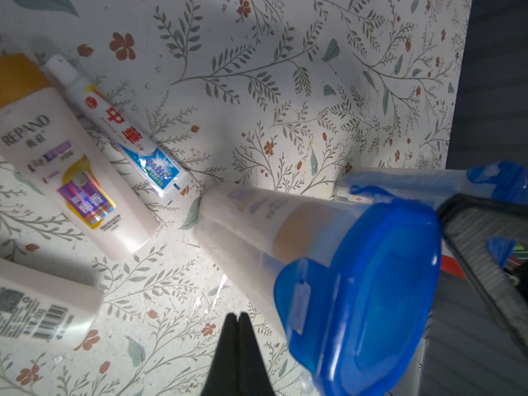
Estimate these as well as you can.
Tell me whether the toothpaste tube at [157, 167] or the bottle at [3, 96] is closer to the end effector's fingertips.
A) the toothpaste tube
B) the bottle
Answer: A)
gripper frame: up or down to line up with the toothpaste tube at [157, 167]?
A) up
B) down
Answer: A)
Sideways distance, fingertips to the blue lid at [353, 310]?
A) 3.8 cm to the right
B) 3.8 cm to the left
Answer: A)
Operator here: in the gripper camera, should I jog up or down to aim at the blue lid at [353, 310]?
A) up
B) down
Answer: A)
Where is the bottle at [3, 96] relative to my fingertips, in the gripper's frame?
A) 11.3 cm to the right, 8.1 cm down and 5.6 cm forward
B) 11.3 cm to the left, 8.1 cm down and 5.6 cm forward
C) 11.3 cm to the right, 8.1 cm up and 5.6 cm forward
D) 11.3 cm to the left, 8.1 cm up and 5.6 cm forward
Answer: D)
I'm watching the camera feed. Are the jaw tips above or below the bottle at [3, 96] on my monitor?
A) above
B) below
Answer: B)
